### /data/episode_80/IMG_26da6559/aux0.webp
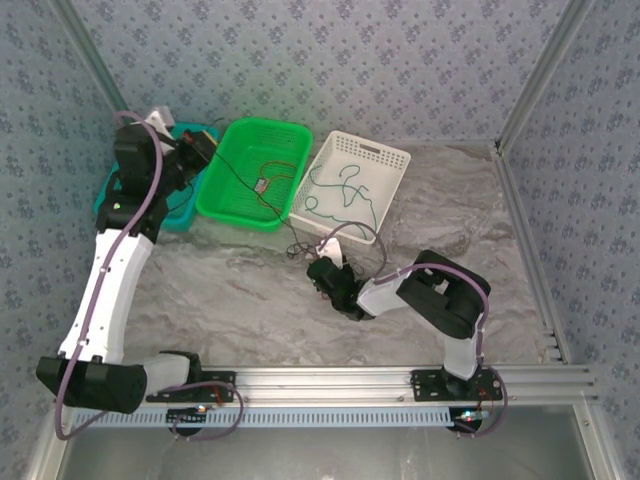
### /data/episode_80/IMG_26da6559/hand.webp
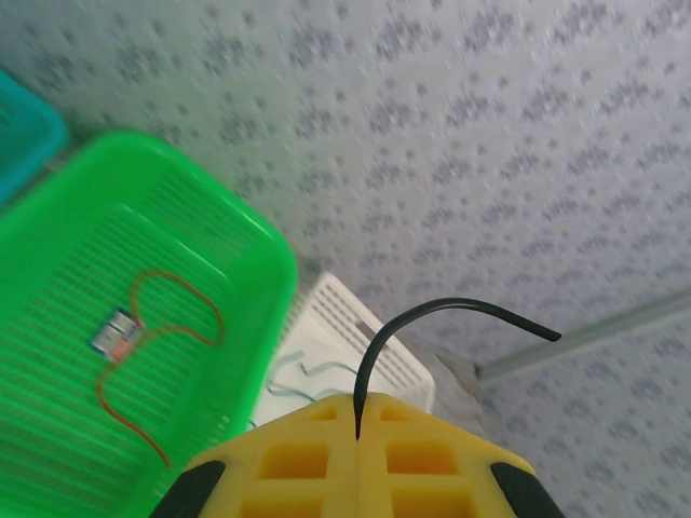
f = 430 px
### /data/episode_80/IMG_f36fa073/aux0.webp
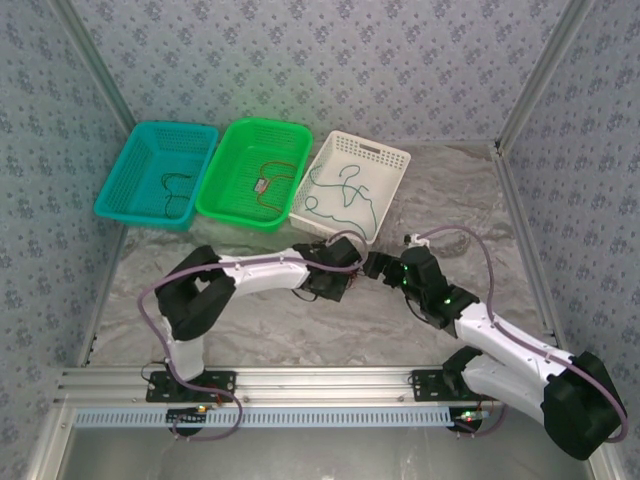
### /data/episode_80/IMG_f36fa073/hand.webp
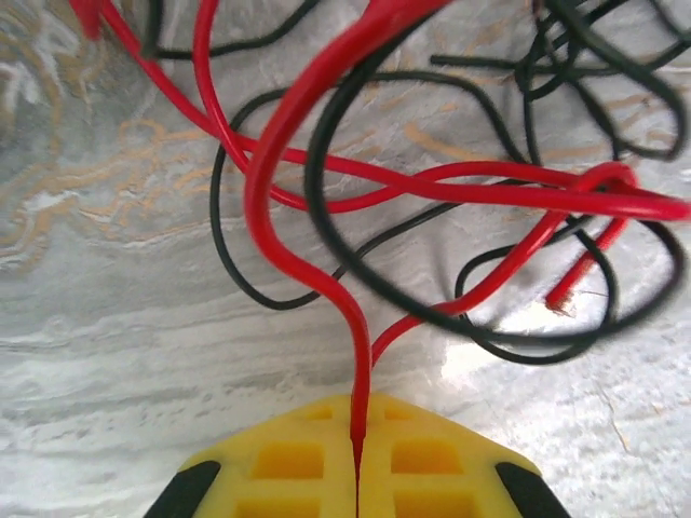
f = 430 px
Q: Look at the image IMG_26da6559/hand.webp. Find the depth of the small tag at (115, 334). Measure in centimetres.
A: Approx. 43.6 centimeters
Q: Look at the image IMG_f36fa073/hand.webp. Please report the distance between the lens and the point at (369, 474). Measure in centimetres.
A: Approx. 6.1 centimeters
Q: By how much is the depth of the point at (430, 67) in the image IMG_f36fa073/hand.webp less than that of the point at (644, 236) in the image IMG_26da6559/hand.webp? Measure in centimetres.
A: 56.5 centimeters
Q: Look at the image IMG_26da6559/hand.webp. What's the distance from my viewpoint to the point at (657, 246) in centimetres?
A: Approx. 67.5 centimeters
